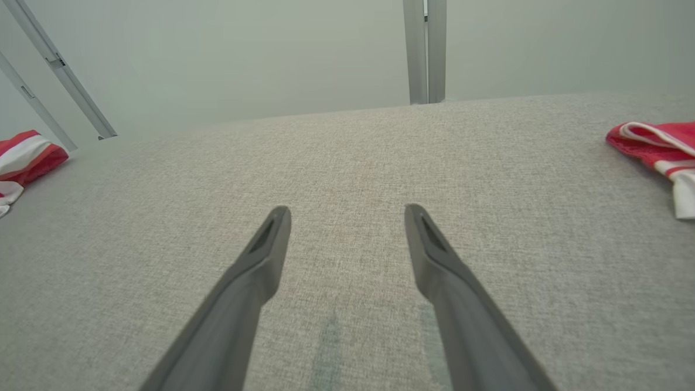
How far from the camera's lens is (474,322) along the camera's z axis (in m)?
0.067

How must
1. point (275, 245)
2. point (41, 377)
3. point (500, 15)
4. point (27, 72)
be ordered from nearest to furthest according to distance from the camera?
1. point (275, 245)
2. point (41, 377)
3. point (500, 15)
4. point (27, 72)

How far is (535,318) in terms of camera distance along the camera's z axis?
0.127 metres

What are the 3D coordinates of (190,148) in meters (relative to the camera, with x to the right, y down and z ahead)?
(-0.194, -0.058, 0.351)

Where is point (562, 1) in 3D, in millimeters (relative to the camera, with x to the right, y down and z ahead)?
(350, -315, 462)

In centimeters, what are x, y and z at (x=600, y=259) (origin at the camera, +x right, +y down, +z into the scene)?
(12.2, 3.1, 14.1)

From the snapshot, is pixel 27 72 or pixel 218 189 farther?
pixel 27 72

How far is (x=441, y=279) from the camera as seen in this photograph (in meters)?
0.080

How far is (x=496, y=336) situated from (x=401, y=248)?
10.5 centimetres

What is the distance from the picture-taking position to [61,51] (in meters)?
0.771

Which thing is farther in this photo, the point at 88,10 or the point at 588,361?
the point at 88,10

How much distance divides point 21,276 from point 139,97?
76.8 cm

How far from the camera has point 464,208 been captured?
0.181 m

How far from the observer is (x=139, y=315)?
167 mm

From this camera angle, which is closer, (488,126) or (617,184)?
(617,184)

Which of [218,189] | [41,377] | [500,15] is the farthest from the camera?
[500,15]

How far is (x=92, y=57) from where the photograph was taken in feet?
2.498

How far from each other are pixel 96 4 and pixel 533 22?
0.964 m

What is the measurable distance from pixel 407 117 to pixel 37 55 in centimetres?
110.4

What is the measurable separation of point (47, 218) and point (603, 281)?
0.461 m

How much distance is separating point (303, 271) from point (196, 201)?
0.135m

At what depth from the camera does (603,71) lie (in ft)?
1.664

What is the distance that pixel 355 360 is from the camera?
128 mm
